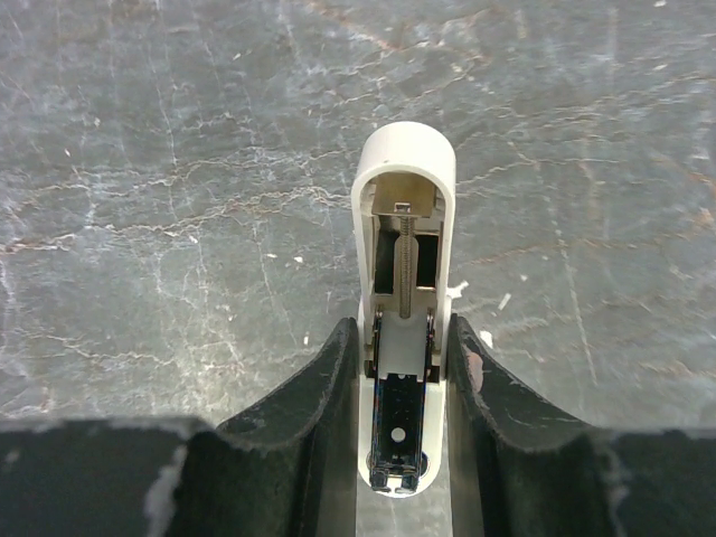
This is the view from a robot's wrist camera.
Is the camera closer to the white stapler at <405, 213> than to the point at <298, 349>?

Yes.

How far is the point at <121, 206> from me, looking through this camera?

19.3 cm.

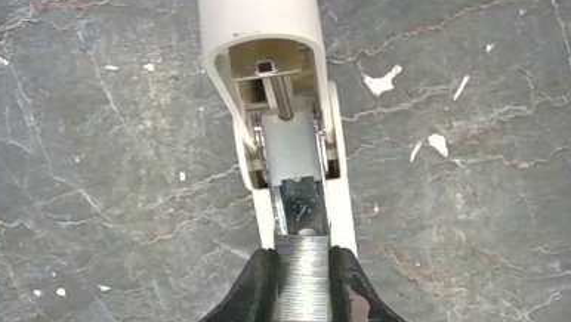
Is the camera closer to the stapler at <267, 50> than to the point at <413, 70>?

Yes.

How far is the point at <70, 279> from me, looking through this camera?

20.0 cm.

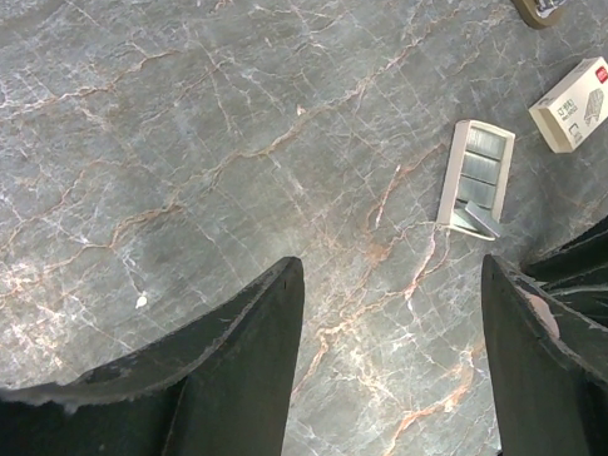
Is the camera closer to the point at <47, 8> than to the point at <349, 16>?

Yes.

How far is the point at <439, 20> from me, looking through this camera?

26.8 cm.

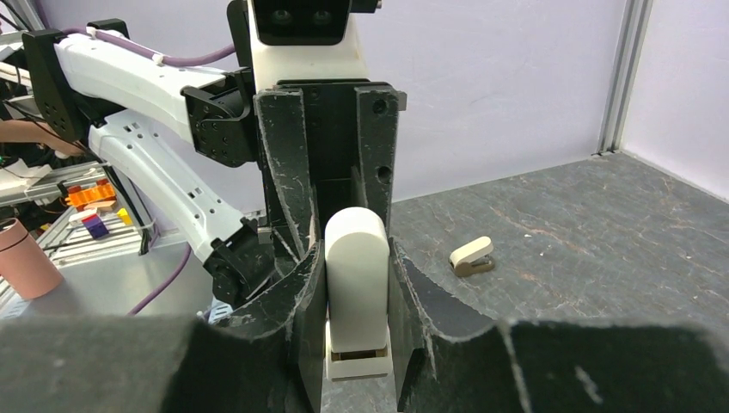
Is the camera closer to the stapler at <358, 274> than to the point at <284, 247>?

Yes.

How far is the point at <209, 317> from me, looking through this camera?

55.1 cm.

